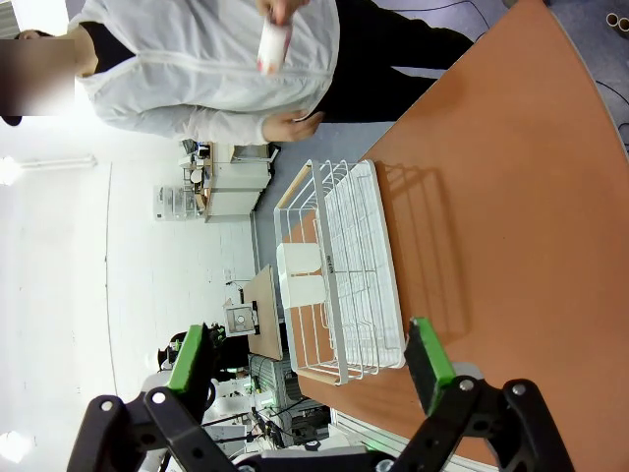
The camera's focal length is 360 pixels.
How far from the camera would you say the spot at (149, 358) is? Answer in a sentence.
The spot at (149, 358) has a depth from the camera of 4.23 m.
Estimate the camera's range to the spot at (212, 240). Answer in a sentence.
The distance from the camera to the spot at (212, 240) comes out to 5.08 m.
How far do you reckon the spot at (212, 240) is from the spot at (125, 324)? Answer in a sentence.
The real-world distance between the spot at (212, 240) and the spot at (125, 324) is approximately 1.76 m.
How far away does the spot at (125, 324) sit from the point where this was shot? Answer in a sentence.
Seen from the camera, the spot at (125, 324) lies at a depth of 4.22 m.
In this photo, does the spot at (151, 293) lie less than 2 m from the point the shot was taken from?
nope
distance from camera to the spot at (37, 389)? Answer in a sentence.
Looking through the camera, the spot at (37, 389) is about 3.40 m away.
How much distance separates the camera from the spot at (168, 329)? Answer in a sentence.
The z-distance from the camera to the spot at (168, 329) is 4.46 m.
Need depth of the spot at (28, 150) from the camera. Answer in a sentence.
The depth of the spot at (28, 150) is 3.93 m.
